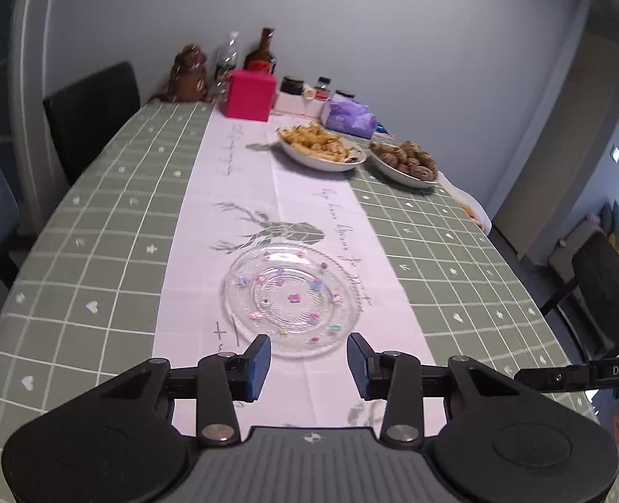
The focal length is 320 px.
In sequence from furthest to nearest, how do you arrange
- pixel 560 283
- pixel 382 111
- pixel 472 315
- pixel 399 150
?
pixel 560 283
pixel 382 111
pixel 399 150
pixel 472 315

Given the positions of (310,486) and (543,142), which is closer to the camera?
(310,486)

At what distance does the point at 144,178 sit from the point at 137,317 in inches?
10.86

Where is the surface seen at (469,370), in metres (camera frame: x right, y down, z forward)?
(0.050, 0.037, 0.084)

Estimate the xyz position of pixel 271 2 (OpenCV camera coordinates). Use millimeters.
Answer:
(-117, -777, 746)

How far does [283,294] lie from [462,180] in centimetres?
134.9

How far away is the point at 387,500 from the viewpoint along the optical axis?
0.039 metres

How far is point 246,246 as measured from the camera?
39.8 cm

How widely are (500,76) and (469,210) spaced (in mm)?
658

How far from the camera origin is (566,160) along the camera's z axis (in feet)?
5.938

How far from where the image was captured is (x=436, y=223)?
593 millimetres

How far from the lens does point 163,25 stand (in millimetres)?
712

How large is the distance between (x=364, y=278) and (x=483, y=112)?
1210 millimetres

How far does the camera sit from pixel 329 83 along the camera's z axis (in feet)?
2.973

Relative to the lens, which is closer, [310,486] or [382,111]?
[310,486]

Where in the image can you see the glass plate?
(291, 298)

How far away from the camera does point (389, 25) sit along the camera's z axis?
2.805ft

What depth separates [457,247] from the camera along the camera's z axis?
548 millimetres
